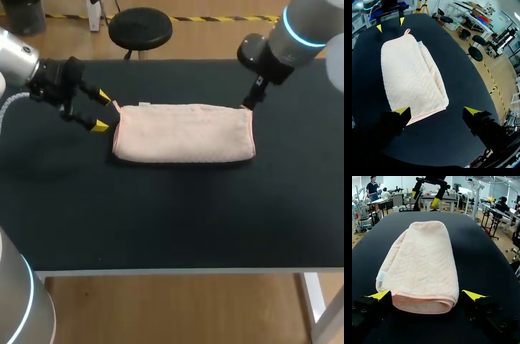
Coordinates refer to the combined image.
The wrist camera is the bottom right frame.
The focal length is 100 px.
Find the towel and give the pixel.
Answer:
(420, 266)

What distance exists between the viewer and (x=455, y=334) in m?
0.15

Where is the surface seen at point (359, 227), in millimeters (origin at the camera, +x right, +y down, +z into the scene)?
(-2003, -845, 1793)

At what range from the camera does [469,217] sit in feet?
2.19

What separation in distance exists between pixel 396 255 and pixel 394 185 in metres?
4.52

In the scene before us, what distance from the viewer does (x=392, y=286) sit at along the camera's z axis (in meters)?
0.17

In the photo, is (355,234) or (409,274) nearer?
(409,274)

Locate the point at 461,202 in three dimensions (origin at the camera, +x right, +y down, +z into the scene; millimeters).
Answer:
(1043, -2207, 3134)

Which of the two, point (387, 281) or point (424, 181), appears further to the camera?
point (424, 181)

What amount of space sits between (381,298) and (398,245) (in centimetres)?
26.1

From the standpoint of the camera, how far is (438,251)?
0.27 m

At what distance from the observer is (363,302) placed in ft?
0.19

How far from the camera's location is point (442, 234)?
1.088 ft

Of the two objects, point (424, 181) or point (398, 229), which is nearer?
point (424, 181)

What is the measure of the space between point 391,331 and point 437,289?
0.428ft

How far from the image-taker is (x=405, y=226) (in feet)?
1.51

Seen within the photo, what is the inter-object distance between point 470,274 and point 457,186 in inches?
164.86

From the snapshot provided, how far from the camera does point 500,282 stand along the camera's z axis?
24.5 cm
